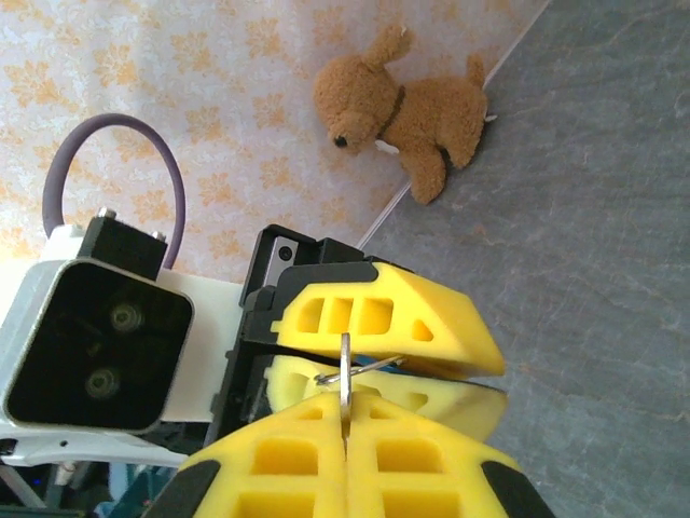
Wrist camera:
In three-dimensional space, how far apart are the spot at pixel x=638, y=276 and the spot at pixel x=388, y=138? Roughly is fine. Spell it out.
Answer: thirty-three centimetres
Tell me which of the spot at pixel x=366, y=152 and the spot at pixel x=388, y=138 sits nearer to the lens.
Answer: the spot at pixel x=388, y=138
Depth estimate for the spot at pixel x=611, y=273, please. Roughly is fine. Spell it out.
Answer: thirty-eight centimetres
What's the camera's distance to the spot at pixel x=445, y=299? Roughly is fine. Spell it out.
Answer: eleven centimetres
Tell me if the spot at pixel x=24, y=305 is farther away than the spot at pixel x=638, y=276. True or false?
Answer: false
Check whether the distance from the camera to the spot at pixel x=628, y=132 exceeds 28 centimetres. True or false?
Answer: true
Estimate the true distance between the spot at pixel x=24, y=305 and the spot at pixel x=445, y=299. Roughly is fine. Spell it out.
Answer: eleven centimetres
